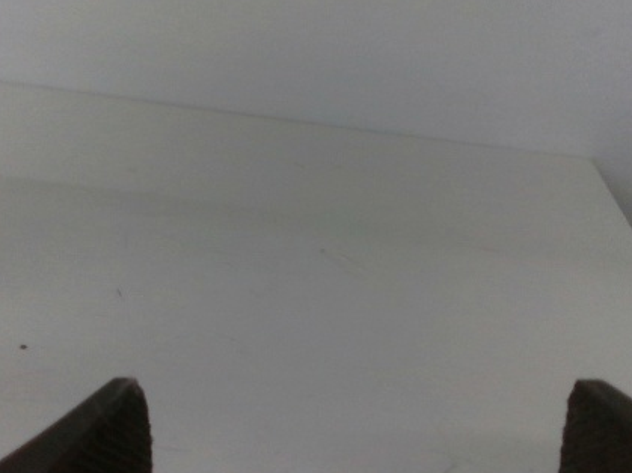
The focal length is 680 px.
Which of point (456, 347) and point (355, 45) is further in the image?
point (355, 45)

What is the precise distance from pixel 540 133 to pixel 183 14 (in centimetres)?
33.4

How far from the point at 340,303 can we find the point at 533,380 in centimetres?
11.2

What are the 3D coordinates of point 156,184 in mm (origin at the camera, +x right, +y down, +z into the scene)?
(-116, -38, 494)

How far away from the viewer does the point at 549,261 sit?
1.516 feet

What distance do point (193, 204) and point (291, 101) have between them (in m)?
0.185

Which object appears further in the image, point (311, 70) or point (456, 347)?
point (311, 70)

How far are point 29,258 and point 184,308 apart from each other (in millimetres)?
100

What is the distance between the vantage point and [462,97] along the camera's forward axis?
0.610 m

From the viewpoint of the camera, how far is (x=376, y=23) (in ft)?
1.909

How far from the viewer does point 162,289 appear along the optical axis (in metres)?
0.384

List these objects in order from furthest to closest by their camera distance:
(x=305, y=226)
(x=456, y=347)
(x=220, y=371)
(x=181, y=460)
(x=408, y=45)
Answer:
1. (x=408, y=45)
2. (x=305, y=226)
3. (x=456, y=347)
4. (x=220, y=371)
5. (x=181, y=460)

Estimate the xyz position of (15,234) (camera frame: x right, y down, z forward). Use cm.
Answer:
(-18.3, -0.1, 41.7)

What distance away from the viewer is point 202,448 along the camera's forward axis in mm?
290

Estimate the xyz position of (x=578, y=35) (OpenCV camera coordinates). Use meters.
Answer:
(0.221, -0.169, 0.579)

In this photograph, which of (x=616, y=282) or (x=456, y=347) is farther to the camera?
(x=616, y=282)

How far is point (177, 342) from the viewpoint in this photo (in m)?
0.347

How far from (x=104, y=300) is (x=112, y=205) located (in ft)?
0.357

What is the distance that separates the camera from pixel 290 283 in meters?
0.405

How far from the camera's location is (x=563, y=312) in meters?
0.410

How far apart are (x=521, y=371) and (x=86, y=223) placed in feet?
0.911

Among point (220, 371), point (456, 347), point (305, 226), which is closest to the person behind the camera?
point (220, 371)

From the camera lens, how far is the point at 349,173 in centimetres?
54.8
